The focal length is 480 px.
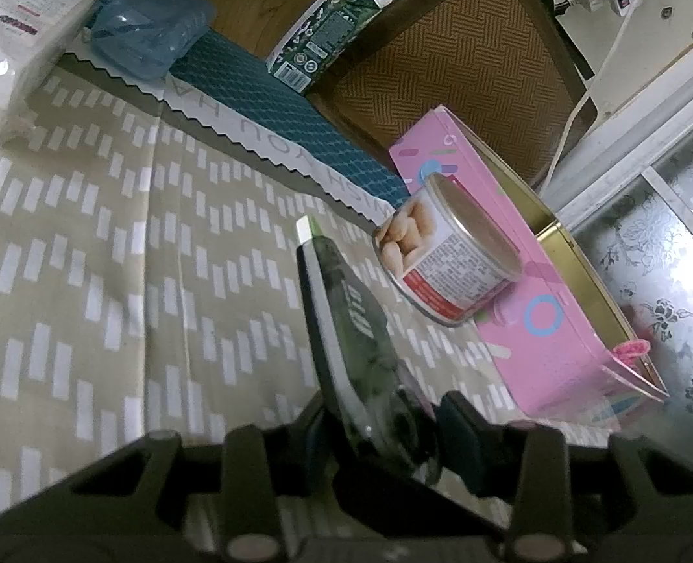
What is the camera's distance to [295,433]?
10.5 cm

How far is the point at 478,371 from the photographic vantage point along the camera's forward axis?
0.935 ft

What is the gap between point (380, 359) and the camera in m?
0.137

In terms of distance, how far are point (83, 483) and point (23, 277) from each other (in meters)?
0.071

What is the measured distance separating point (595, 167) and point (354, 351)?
720mm

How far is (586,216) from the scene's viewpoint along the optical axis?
708 millimetres

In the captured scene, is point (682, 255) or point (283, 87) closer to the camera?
point (283, 87)

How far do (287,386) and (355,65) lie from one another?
41.0cm

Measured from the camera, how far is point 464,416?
0.118m

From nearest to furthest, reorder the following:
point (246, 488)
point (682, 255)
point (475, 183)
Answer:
point (246, 488), point (475, 183), point (682, 255)

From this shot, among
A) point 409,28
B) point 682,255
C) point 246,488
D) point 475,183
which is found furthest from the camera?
point 682,255

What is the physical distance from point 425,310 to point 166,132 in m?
0.173

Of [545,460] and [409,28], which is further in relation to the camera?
[409,28]

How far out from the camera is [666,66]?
0.605m

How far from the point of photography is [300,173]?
0.287 metres

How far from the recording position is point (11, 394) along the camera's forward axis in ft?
0.305

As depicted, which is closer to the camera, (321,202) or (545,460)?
(545,460)

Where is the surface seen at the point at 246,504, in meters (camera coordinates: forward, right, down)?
(0.070, -0.017, 0.035)

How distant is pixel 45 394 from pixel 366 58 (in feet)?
1.534

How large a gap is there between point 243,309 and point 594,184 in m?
0.708

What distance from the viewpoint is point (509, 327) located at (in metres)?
0.315

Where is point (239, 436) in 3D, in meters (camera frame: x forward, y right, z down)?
(0.093, -0.022, 0.031)

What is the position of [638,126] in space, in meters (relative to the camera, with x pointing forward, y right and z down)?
(0.642, 0.460, -0.253)
